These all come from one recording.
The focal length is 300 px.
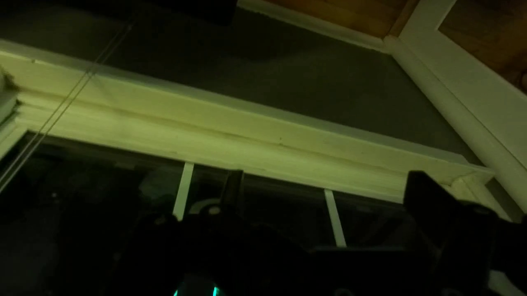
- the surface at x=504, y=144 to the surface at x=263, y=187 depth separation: 22.4 cm.
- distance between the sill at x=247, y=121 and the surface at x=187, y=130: 10.3 cm.
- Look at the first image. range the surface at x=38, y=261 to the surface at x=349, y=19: 122.9 cm.
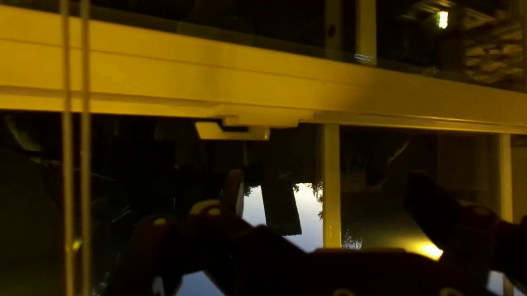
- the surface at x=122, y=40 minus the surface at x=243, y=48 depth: -2.6 cm.
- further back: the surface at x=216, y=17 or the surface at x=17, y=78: The surface at x=216, y=17.
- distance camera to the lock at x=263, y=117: 17.8 cm.
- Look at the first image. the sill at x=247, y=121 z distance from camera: 51.4 cm.
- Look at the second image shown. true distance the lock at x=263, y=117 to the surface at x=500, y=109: 24.0 cm.
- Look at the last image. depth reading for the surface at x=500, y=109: 27.9 cm.
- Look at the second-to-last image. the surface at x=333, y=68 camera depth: 89.9 cm.
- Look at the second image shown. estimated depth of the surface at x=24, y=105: 14.9 cm.
